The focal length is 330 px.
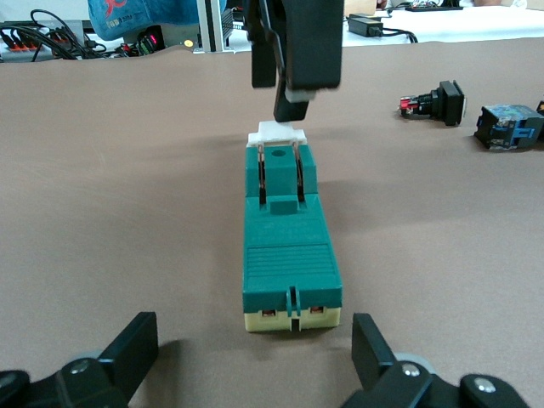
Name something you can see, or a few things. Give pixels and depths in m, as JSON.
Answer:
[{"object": "load switch", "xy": [288, 230], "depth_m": 0.167}]

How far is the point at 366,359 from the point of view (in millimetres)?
126

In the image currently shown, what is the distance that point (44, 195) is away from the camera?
0.253m

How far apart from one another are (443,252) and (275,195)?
4.15 inches

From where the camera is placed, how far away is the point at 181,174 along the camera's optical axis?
0.274 meters

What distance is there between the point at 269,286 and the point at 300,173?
78mm

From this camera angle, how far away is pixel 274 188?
0.609 ft

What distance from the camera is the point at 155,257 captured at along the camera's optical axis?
0.195 metres

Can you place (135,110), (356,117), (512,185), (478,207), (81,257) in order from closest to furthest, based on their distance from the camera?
(81,257)
(478,207)
(512,185)
(356,117)
(135,110)

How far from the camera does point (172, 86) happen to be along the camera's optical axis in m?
0.480

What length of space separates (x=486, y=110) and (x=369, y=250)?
211mm

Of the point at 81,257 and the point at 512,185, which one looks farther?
the point at 512,185

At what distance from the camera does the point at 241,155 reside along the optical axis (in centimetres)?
30.0

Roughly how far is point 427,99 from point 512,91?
171 mm

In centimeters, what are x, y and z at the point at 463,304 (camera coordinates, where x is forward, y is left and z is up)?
(16.4, -9.5, -4.9)

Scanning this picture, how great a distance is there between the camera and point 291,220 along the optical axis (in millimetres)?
173

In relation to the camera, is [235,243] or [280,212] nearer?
[280,212]

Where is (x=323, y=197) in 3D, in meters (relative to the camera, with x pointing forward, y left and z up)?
(0.244, -0.036, 0.007)
